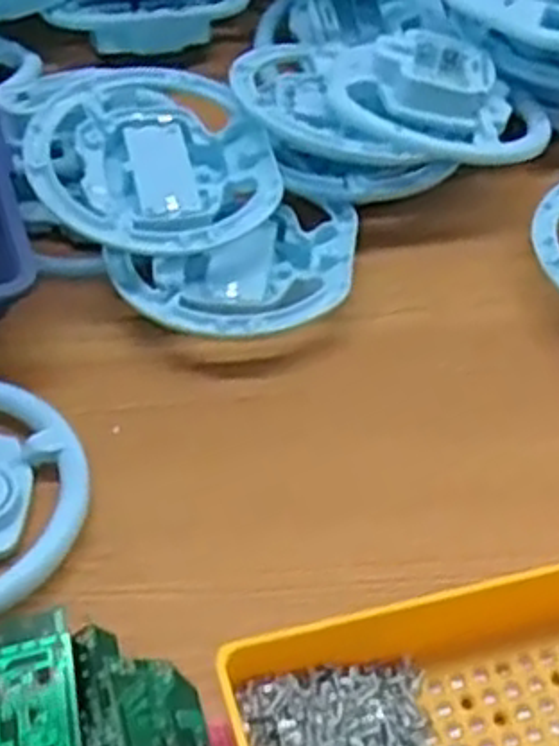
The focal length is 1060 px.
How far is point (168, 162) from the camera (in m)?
0.427
